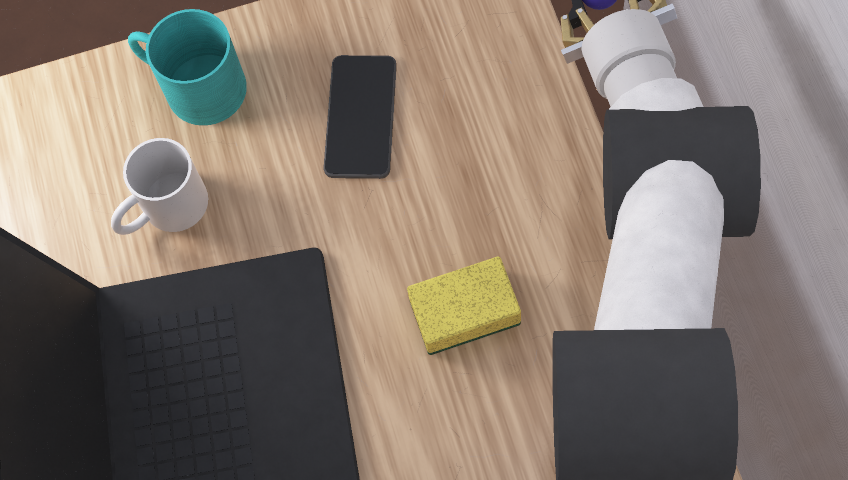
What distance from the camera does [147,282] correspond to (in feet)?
4.656

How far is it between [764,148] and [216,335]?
1.954 feet

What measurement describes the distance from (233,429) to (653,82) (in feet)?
1.740

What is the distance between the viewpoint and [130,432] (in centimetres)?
135.9

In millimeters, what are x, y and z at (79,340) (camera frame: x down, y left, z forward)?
(98, 336, 1346)

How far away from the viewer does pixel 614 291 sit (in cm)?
101.8

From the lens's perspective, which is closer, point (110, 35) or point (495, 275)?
point (495, 275)

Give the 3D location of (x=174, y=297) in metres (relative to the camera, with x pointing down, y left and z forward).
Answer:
(0.059, 0.255, 1.411)

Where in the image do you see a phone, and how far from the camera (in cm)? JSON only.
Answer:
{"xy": [360, 117], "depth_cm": 148.1}

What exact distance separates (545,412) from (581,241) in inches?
7.28

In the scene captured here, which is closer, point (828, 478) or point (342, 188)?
point (342, 188)

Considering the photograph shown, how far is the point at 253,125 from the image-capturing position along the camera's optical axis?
4.904ft

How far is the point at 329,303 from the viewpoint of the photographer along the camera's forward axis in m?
1.399

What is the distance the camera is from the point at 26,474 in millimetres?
1182

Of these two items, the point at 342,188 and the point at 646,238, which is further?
the point at 342,188

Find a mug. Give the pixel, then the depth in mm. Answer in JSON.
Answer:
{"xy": [193, 57], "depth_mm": 1526}

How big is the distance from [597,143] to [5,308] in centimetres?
62.4

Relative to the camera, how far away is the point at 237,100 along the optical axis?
1.491 metres

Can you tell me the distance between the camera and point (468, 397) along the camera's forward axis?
136.3cm
